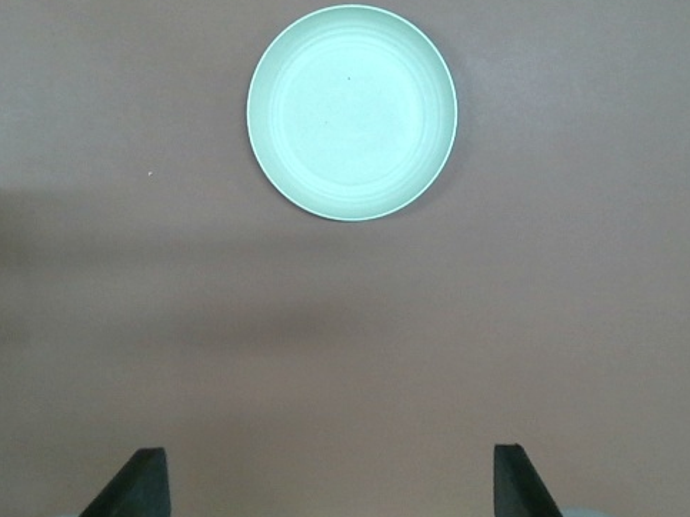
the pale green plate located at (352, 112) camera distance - 60.6 centimeters
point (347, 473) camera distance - 69.4 centimeters
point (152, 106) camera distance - 62.5 centimeters
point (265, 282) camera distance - 65.5 centimeters
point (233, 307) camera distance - 66.4 centimeters
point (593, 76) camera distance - 58.3 centimeters
